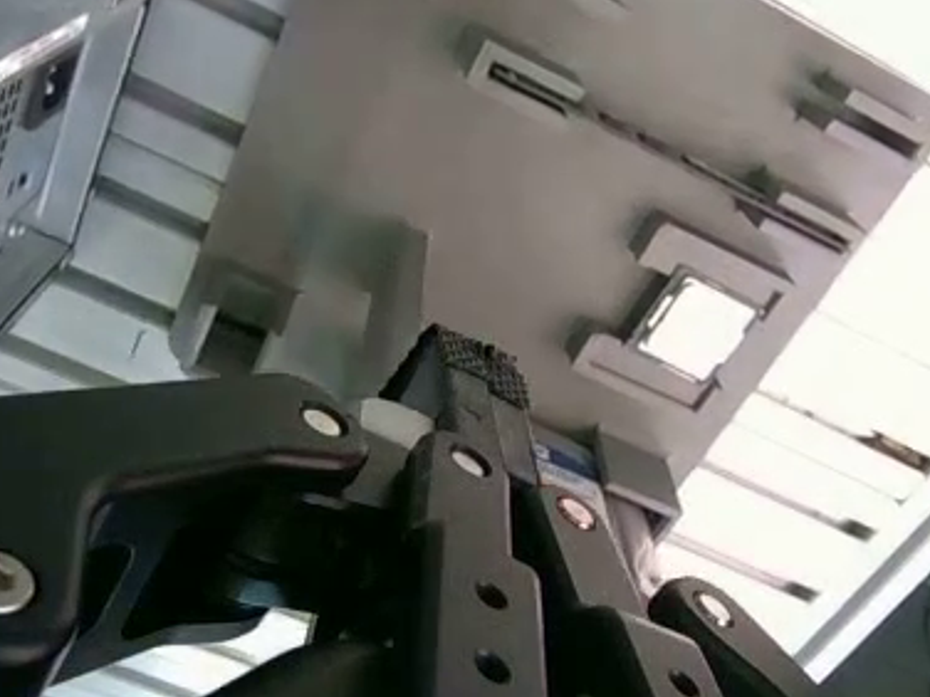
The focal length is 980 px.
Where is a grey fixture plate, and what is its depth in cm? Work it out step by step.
Location: (374, 129)
Endpoints: (284, 34), (831, 277)
Size in pixels = sqrt((831 - 284)^2 + (277 - 34)^2) = 599 px
Actual size ≈ 21.4 cm
Distance from the camera = focal length * actual size / size in pixels = 980 * 21.4 / 599 = 35.0 cm
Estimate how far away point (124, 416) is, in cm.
10.0
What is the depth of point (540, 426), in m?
0.40
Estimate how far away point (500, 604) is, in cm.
9.8
